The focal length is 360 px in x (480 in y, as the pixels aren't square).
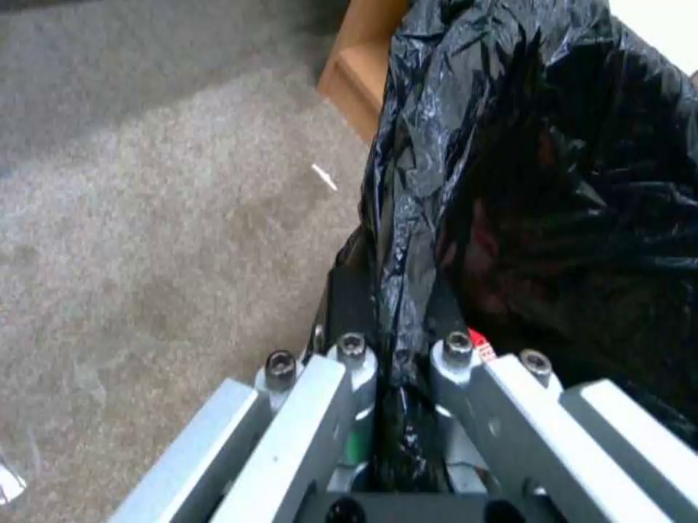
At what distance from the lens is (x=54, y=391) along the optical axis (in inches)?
11.03

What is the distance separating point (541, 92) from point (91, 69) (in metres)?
0.492

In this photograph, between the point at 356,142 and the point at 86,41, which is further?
the point at 356,142

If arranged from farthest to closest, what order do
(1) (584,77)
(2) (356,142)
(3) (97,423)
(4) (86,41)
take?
(2) (356,142), (4) (86,41), (3) (97,423), (1) (584,77)

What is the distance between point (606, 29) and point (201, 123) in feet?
1.453

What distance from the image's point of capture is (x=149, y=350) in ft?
1.063

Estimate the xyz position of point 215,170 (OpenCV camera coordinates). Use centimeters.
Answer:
(-16.6, -8.6, 44.7)

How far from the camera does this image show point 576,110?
0.568 feet

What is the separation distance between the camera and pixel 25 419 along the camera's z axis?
0.265m

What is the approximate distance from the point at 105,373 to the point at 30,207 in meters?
0.145

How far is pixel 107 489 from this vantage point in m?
0.269

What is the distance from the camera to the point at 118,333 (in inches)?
12.52

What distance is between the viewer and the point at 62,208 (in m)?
0.343

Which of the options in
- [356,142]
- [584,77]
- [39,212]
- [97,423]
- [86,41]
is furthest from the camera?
[356,142]

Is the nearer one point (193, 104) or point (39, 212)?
point (39, 212)

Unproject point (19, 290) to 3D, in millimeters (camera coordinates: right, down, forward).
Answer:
(-277, 18, 298)

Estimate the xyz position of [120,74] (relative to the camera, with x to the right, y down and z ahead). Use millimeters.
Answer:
(-285, -176, 443)

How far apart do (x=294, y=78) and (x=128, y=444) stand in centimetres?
48.0

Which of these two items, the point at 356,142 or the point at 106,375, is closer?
the point at 106,375

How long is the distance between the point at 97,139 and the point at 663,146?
48.7cm

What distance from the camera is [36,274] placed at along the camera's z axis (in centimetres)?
30.9

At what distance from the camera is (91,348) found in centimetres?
30.4

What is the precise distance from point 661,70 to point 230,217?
0.389 metres
